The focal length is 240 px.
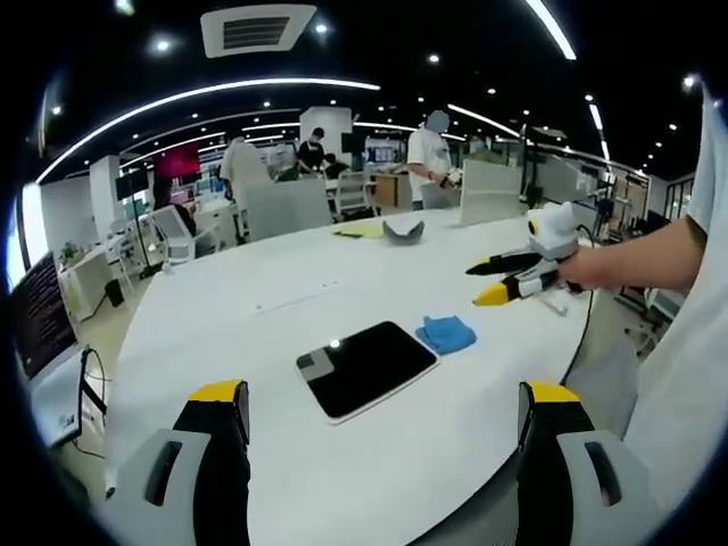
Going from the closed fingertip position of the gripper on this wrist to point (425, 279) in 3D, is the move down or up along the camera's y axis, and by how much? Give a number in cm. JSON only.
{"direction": "up", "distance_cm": 5.1}

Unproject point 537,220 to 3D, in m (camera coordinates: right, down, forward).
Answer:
(0.224, -0.083, 0.279)

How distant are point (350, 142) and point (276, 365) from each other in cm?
401.5

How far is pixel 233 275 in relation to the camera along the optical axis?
2.436 ft

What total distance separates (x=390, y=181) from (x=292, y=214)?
378.4cm

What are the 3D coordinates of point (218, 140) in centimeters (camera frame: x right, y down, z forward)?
(-419.3, -364.6, 450.5)

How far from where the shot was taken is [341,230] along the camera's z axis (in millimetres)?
1154

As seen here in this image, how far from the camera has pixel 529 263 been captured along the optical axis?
12.55 inches

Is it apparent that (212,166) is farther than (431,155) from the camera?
Yes

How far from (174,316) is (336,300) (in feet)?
1.673

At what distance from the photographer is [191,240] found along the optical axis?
58.12 inches

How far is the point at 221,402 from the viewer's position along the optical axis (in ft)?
0.248

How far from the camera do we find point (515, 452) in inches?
9.81

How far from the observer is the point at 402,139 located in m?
5.516

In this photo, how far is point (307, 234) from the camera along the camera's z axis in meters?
1.118

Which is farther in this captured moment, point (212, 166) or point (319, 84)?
point (212, 166)

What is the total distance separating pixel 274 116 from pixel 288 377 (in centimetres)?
668.8

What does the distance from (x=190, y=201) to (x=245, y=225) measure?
814 mm

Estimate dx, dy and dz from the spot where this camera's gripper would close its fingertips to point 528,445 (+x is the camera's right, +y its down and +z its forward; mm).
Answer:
(55, 8, -67)

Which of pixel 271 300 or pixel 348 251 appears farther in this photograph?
pixel 348 251

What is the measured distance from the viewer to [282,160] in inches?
194.12

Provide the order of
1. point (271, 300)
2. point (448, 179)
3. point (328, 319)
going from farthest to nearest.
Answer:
point (448, 179) → point (271, 300) → point (328, 319)

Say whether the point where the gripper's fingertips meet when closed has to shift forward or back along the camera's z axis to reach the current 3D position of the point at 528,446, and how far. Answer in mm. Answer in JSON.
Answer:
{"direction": "back", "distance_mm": 68}

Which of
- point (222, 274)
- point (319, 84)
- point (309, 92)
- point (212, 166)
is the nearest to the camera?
point (222, 274)

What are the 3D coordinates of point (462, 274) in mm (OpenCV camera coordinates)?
(271, -15, 748)

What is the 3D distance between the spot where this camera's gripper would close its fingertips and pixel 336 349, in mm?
355

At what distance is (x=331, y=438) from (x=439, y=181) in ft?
5.290
